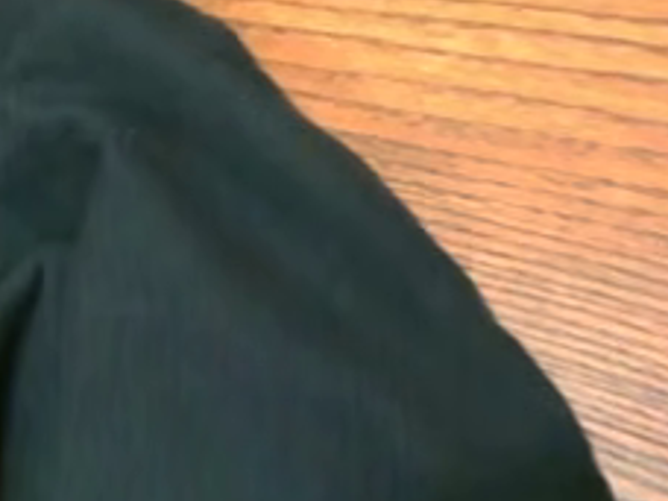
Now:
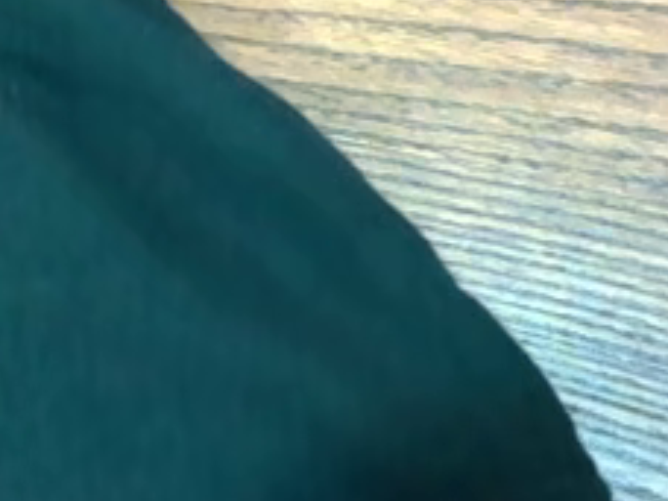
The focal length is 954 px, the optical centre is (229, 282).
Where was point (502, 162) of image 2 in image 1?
[536, 214]
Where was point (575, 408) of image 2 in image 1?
[591, 433]
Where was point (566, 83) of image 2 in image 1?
[595, 147]
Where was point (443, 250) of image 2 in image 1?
[483, 289]
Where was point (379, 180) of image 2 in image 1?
[429, 224]
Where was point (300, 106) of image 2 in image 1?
[365, 158]
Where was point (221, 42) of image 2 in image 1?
[295, 97]
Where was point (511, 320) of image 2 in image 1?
[539, 353]
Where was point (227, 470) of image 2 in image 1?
[283, 467]
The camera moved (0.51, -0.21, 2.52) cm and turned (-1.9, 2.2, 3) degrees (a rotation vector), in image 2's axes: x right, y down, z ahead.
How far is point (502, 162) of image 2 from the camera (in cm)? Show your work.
In image 1: (536, 214)
Lens distortion: small
Without the rotation = (536, 214) rotated by (1.9, -2.2, -3) degrees = (492, 168)
Disparity in x = 492 - 502 = -10 px
Pixels from centre = 492 - 229 = 263 px
Depth = (focal length * move right - pixels from centre * move ahead) / disparity = (954 * 0.51 - 263 * 2.52) / (-10) = (486.54 - 662.76) / (-10) = -176.22 / (-10) = 17.6 cm
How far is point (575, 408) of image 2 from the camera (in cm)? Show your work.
In image 1: (591, 433)
Lens distortion: small
Without the rotation = (591, 433) rotated by (1.9, -2.2, -3) degrees = (555, 381)
Disparity in y = 381 - 408 = -27 px
Pixels from centre = 381 - 282 = 99 px
Depth = (focal length * move down - pixels from centre * move ahead) / disparity = (954 * (-0.21) - 99 * 2.52) / (-27) = (-200.34 - 249.48) / (-27) = -449.82 / (-27) = 16.7 cm
